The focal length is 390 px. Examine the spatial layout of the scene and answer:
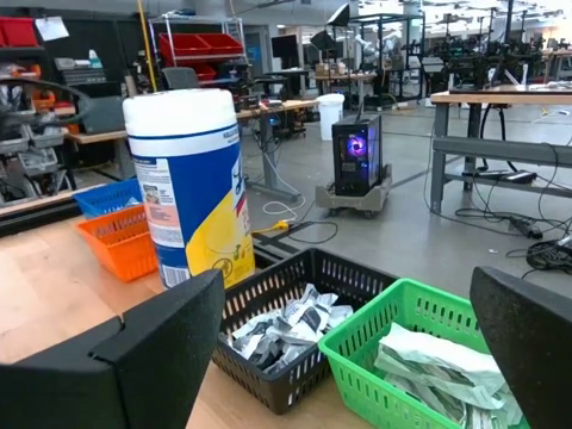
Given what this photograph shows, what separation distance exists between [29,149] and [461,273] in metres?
2.319

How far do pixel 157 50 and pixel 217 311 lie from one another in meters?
4.904

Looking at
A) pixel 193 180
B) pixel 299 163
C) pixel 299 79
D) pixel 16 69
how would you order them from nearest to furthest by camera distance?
1. pixel 193 180
2. pixel 16 69
3. pixel 299 163
4. pixel 299 79

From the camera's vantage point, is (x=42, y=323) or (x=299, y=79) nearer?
(x=42, y=323)

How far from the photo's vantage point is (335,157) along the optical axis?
264.0 cm

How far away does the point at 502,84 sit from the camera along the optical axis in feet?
7.987

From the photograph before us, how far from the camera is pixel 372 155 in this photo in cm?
260.2

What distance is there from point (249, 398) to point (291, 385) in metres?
0.043

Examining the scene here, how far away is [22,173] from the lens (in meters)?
2.042

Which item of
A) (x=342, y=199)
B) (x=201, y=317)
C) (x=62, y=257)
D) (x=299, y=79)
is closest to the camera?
(x=201, y=317)

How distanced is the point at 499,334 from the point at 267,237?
8.302 ft

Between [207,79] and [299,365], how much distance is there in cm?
454.0

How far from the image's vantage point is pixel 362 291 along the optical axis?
1.173 ft

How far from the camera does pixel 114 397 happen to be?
0.196 ft

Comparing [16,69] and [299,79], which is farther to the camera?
[299,79]

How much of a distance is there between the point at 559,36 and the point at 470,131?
7.648 feet

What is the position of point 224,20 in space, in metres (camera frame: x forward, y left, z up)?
(4.688, 0.732, 2.336)

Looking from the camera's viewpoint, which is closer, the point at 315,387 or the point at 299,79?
the point at 315,387

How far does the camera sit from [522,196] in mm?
2820

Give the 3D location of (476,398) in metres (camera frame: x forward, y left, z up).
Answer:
(0.226, -0.116, -0.112)

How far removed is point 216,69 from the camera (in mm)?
4578

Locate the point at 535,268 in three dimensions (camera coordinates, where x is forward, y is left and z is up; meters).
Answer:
(1.938, -1.318, -0.286)

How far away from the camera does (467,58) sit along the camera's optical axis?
2555mm
